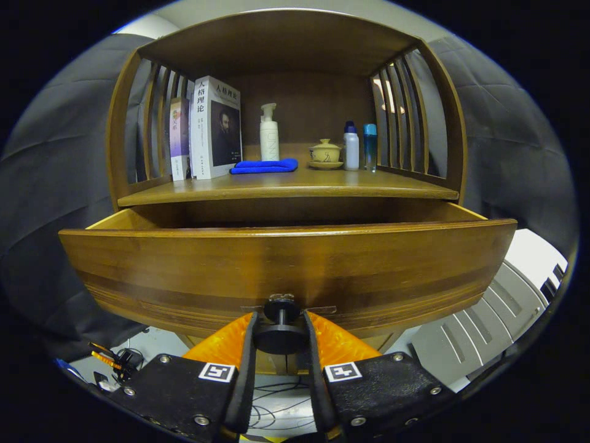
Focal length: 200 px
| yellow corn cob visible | no |
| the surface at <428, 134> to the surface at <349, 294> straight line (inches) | 14.4 |
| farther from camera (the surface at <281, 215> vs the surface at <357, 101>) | surface at <357, 101> |
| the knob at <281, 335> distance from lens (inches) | 3.7 |
